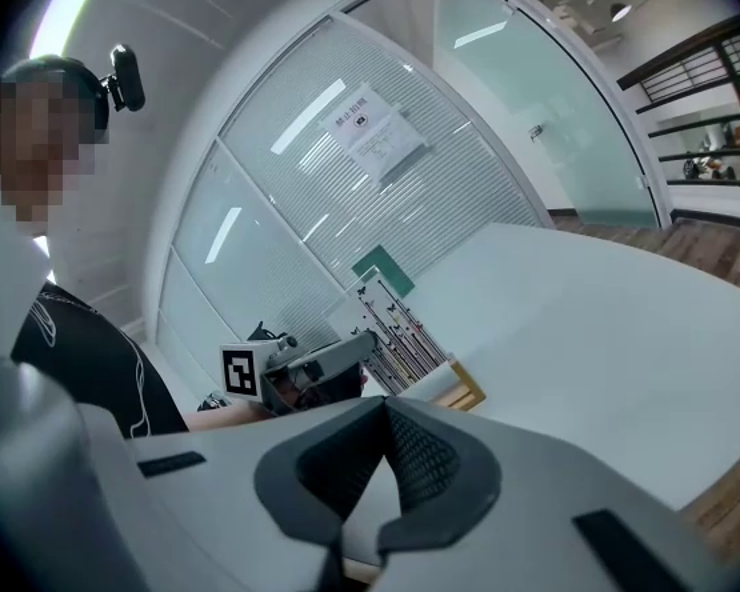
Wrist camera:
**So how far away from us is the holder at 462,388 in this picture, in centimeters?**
21.6 cm.

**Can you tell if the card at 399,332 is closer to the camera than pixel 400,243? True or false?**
True.

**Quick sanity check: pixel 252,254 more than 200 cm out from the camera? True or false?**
False.

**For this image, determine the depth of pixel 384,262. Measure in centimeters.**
88.0 cm.

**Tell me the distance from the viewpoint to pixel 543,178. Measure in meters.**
1.499 m.

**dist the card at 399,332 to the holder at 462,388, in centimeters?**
10.5 cm.

